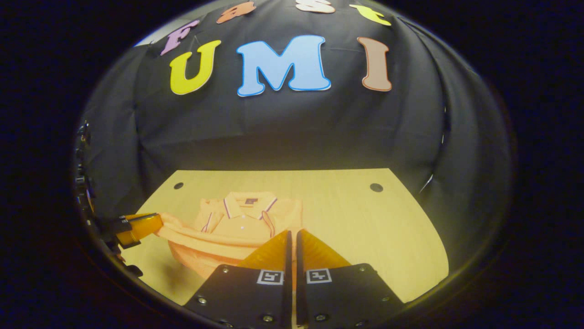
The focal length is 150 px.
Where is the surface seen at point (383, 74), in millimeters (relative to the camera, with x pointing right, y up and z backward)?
(345, 403, -356)

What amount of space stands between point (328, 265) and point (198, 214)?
44.2 cm

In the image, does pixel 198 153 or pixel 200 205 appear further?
pixel 198 153

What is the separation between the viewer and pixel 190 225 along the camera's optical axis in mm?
327

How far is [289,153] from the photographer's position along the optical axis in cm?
56.9

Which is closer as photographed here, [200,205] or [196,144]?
[200,205]

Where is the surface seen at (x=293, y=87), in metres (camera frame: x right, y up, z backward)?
(0.003, 0.316, -0.437)

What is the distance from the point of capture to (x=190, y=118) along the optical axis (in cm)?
49.2

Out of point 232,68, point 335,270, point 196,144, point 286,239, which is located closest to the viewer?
point 335,270

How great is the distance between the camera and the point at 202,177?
569 mm

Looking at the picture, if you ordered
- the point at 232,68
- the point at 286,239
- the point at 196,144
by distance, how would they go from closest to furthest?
the point at 286,239 → the point at 232,68 → the point at 196,144

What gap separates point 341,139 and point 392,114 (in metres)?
0.258

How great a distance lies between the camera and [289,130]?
0.521 meters

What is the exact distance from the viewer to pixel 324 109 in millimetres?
475

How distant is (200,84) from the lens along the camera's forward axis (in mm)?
414

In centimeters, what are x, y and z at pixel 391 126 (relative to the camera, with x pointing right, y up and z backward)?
(40.5, 19.6, -47.8)

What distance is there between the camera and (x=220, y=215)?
377 millimetres

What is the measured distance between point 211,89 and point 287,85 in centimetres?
30.2

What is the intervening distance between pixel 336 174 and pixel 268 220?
335 mm

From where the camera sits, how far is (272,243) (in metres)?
0.115

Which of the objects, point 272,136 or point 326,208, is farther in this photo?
point 272,136

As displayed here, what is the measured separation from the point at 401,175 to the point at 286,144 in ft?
1.887

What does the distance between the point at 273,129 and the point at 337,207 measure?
37.7 cm
